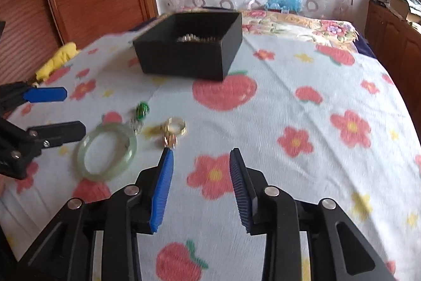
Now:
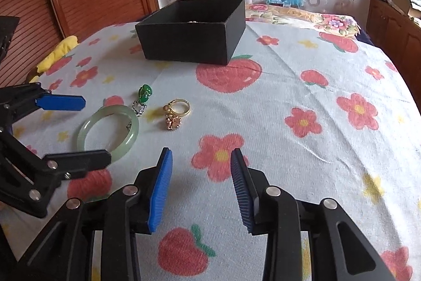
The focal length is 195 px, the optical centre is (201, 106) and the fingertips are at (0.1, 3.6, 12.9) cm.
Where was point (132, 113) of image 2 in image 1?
[129, 131]
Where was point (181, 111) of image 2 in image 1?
[177, 129]
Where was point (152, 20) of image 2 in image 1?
[149, 37]
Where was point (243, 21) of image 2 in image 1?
[240, 34]
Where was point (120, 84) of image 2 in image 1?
[119, 99]
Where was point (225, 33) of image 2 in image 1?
[221, 52]
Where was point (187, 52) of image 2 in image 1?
[183, 67]
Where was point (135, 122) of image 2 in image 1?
[133, 140]
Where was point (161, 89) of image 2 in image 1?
[158, 107]
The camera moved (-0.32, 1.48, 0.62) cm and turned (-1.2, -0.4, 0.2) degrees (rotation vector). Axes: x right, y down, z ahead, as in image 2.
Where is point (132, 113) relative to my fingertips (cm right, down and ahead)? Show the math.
Same point in image 1: (129, 131)
Lens distortion: small
With the camera's turn undone = (129, 131) rotated by (1.2, 0.4, -0.2) degrees = (131, 127)
Disparity in y = 127 - 113 = 14 px
Pixels from centre = 127 - 106 = 21 px
Depth = (focal length * move down - pixels from centre * move ahead) / disparity = (195 * 1.48 - 21 * 0.62) / 14 = (288.6 - 13.02) / 14 = 275.58 / 14 = 19.7 cm
Right of the camera: about -7.4 cm
Down from the camera: about 0.8 cm
Offset = (right, down, depth) - fingertips = (-7.4, 0.8, 19.7) - (0.1, 3.6, 12.9) = (-7.5, -2.8, 6.8) cm
Is that point where the fingertips would close? no
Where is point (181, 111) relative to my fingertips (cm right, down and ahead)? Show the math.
Same point in image 1: (177, 129)
Lens distortion: small
With the camera's turn undone = (177, 129) rotated by (1.2, 0.4, -0.2) degrees = (179, 125)
Disparity in y = 125 - 111 = 14 px
Pixels from centre = 125 - 106 = 19 px
Depth = (focal length * move down - pixels from centre * move ahead) / disparity = (195 * 1.48 - 19 * 0.62) / 14 = (288.6 - 11.78) / 14 = 276.82 / 14 = 19.8 cm
Right of the camera = (x - centre x) * depth / focal length = (181 - 201) * 19.8 / 195 = -2.0 cm
Down from the camera = (y - centre y) * depth / focal length = (111 - 106) * 19.8 / 195 = 0.5 cm
Offset = (right, down, depth) - fingertips = (-2.0, 0.5, 19.8) - (0.1, 3.6, 12.9) = (-2.1, -3.1, 6.9) cm
Is that point where the fingertips would close? no
